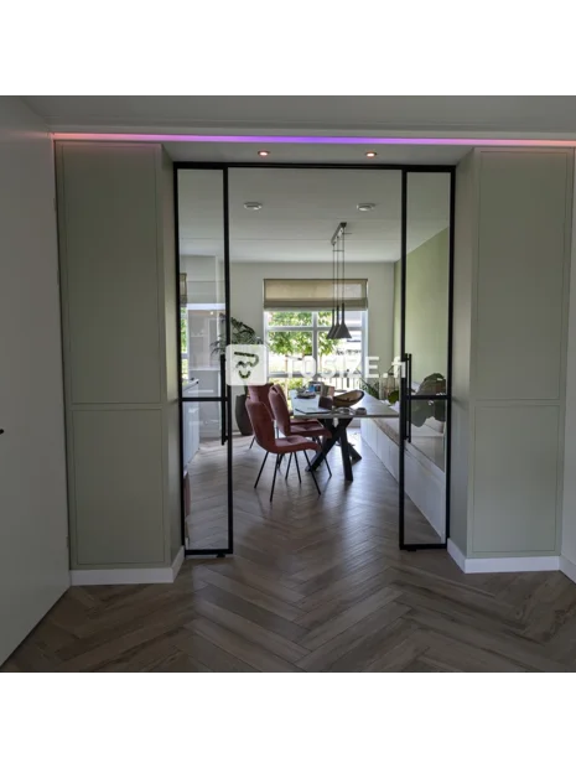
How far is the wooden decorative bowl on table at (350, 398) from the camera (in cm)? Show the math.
Opposite edges: (333, 404), (364, 393)
Actual span ≈ 33.8 cm
Apparent span = √((364 − 333)² + (404 − 393)²) = 33 px
Focal length ≈ 500 px
Depth = focal length × actual span / apparent span = 500 × 33.8 / 33 = 512.1 cm
